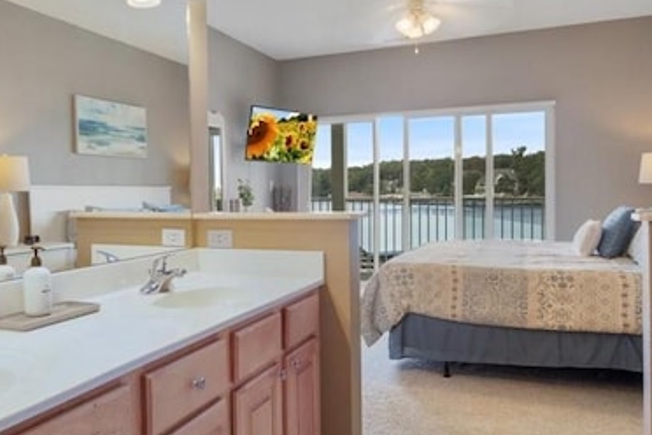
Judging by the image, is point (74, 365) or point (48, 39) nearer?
point (74, 365)

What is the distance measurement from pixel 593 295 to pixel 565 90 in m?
3.25

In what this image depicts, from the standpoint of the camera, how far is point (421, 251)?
3.95 m

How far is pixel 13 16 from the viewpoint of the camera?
1439mm

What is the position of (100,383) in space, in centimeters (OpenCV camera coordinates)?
(-43, 31, 101)

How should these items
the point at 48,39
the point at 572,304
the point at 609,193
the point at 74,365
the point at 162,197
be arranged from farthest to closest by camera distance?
the point at 609,193
the point at 572,304
the point at 162,197
the point at 48,39
the point at 74,365

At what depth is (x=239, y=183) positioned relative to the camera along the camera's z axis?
4.03 meters

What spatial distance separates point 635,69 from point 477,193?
1.84m

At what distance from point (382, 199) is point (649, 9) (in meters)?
3.07

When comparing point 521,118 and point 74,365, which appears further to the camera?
point 521,118

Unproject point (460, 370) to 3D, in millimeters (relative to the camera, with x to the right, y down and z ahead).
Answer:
(811, 949, 3561)

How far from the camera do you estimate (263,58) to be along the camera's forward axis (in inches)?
250

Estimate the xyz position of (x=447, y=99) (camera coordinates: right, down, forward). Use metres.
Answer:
(1.30, -1.30, 6.15)

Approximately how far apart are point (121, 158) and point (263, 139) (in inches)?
126

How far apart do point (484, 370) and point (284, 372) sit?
2148 mm

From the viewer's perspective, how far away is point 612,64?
565cm

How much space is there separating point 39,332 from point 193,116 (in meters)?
1.36

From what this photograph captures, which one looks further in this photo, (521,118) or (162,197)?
(521,118)

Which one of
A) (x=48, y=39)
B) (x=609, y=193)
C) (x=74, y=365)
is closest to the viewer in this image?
(x=74, y=365)

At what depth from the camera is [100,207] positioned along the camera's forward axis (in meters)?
1.85

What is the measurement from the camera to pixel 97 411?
3.29 feet

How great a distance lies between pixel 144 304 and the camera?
1679 millimetres

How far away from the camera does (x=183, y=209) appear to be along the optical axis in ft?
7.51
